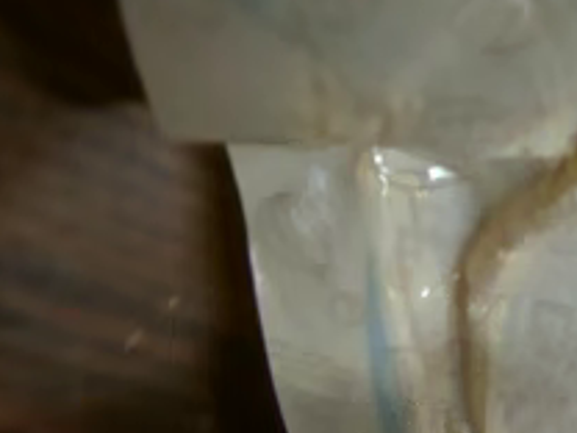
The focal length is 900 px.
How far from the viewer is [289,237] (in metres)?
0.08

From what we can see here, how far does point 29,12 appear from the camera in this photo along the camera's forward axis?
0.218 ft

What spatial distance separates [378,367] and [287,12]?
0.112 ft

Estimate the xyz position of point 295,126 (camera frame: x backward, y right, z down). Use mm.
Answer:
(-76, 1, -7)

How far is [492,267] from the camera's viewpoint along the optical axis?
0.08 meters

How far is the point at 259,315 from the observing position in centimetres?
8.1

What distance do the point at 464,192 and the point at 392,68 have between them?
0.046ft

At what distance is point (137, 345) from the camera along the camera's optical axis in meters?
0.08

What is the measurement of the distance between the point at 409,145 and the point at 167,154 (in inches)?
0.81

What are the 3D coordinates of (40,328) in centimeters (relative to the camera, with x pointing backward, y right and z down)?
(-7.4, -1.9, 0.9)

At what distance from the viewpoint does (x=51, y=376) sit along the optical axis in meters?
0.08

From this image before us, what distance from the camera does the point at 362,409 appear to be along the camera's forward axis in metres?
0.09

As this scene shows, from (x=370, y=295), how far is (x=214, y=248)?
1.5 centimetres

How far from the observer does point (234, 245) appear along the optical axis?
0.257ft

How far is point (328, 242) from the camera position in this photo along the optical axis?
80mm

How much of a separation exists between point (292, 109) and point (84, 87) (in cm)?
1.6

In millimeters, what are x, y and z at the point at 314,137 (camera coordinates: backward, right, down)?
(-76, 3, -7)
